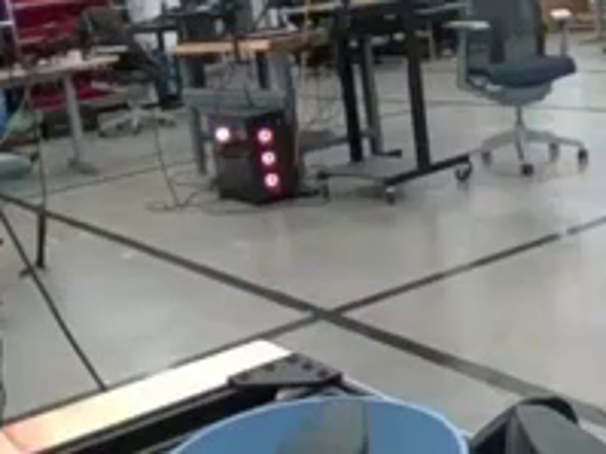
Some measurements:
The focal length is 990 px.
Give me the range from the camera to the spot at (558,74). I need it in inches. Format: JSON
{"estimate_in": 203.9}
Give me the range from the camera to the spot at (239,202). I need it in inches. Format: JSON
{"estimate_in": 208.7}
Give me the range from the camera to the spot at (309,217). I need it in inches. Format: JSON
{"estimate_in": 186.5}
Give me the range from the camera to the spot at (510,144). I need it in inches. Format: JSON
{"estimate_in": 218.1}
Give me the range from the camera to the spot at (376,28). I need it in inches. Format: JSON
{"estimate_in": 190.2}
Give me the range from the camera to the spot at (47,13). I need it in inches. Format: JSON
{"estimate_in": 229.4}
